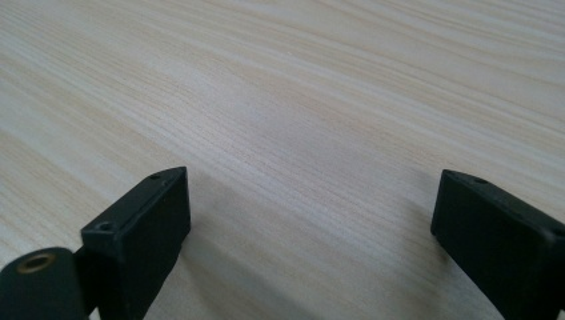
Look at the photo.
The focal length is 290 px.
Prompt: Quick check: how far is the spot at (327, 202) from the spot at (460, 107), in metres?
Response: 0.075

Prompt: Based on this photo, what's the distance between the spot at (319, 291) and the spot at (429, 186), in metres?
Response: 0.057

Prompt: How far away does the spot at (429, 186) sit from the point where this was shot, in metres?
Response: 0.110

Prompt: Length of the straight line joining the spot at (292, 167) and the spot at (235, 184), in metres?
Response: 0.023

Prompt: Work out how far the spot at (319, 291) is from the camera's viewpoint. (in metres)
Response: 0.093

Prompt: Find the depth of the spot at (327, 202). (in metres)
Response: 0.107

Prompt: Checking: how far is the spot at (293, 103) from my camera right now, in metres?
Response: 0.128

